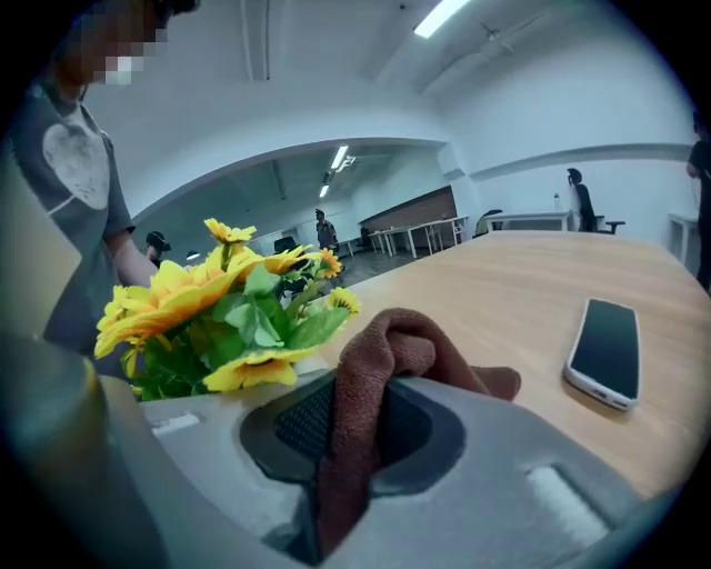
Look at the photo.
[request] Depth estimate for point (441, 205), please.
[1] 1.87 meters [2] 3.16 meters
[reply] 2
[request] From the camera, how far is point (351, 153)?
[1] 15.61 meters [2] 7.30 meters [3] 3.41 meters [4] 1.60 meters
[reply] 3
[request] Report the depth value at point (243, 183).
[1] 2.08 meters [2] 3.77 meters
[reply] 2
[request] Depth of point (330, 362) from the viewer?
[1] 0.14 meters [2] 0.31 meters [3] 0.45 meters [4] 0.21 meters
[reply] 4
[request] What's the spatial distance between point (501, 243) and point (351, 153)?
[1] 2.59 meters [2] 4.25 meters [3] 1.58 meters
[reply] 2
